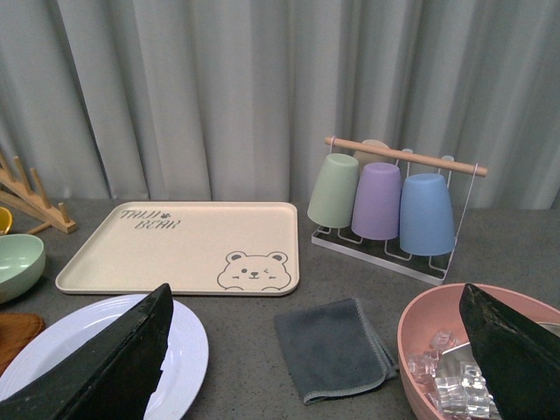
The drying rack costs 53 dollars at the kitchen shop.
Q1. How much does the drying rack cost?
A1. 53 dollars

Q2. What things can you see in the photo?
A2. Cups on a rack, a tray, a plate, a cloth, bowls, a wooden rack, a curtain

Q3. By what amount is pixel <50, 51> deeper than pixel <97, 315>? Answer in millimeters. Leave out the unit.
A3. 184

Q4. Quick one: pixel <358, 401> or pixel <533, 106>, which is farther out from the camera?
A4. pixel <533, 106>

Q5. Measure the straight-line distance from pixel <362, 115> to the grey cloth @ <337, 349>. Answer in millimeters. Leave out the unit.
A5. 477

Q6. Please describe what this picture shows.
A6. A robot's gripper reaches over a dark table set with a cream bear tray, a white plate, a folded cloth, a pink container and a rack of pastel cups, with a grey curtain behind.

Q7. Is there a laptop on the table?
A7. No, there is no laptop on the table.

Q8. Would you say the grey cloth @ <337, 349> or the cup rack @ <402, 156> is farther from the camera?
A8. cup rack

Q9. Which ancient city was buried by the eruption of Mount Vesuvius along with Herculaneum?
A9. Pompeii was buried by that eruption in AD 79.

